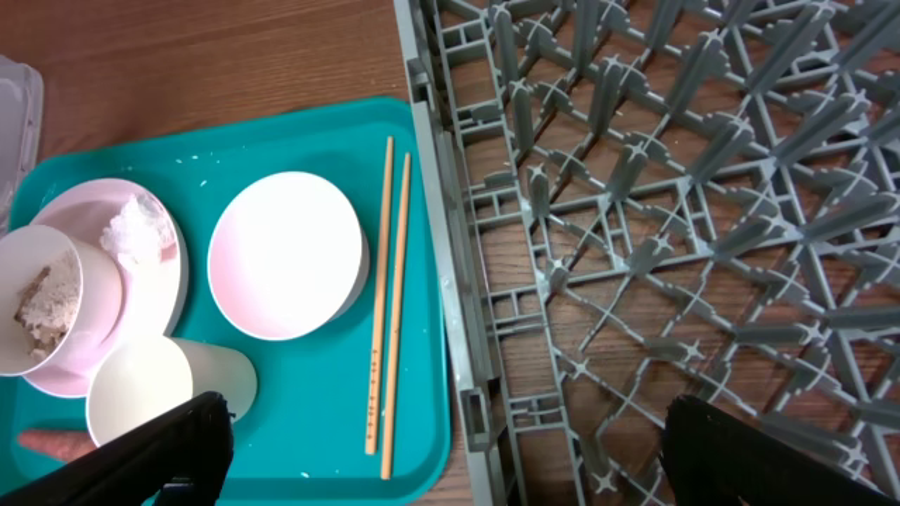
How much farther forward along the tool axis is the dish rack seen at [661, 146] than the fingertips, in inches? 8.9
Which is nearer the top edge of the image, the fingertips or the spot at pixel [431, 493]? the fingertips
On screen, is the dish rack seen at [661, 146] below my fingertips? no
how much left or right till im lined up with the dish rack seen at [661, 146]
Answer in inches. 5.4 right
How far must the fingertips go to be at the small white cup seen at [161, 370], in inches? 10.4
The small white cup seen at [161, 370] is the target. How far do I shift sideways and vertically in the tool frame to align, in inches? 7.1 left, 4.5 down
